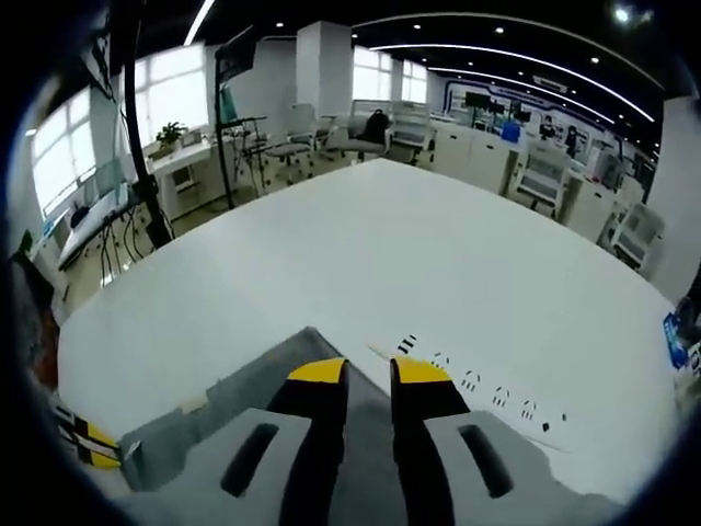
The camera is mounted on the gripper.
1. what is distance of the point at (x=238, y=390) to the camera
It's roughly 0.18 m from the lens.
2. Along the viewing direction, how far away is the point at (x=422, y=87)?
Estimated at 4.97 m.
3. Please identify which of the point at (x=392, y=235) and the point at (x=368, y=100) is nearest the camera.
The nearer one is the point at (x=392, y=235).
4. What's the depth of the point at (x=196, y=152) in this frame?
Estimated at 1.35 m.
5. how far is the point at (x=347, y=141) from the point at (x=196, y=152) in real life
Somewhere around 1.67 m.
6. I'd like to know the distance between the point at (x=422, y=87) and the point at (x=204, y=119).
About 5.42 m, straight-line.
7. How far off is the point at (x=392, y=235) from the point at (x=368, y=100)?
approx 2.66 m
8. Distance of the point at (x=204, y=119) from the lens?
Estimated at 2.81 m.
